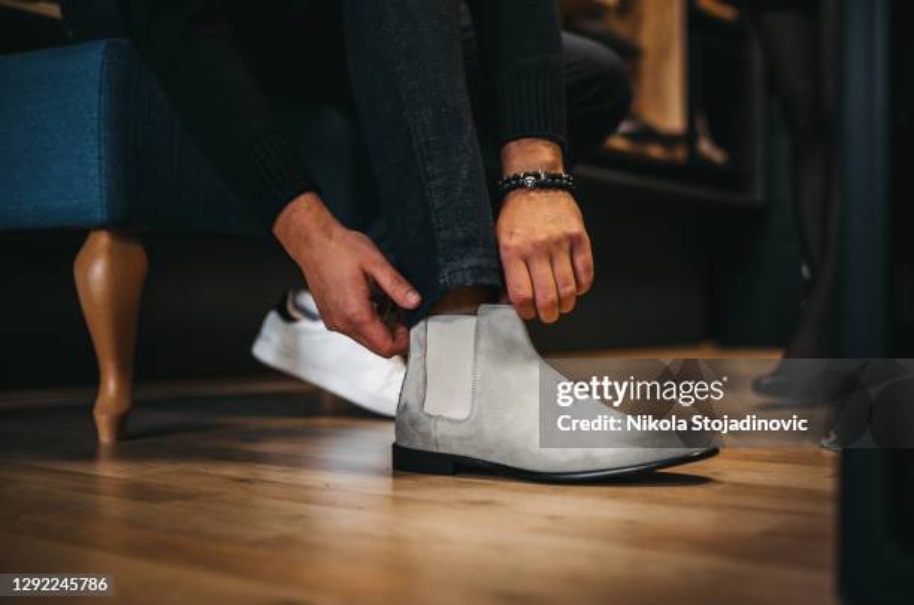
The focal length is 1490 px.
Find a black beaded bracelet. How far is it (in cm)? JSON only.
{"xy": [536, 181], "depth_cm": 131.0}
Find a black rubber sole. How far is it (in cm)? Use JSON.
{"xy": [518, 474], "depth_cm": 129.2}
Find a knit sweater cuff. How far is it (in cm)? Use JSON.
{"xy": [532, 100], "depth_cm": 134.8}
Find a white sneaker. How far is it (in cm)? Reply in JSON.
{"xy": [327, 356], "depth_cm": 183.6}
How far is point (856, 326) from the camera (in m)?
0.897
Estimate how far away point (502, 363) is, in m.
1.282
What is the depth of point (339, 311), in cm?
131.0
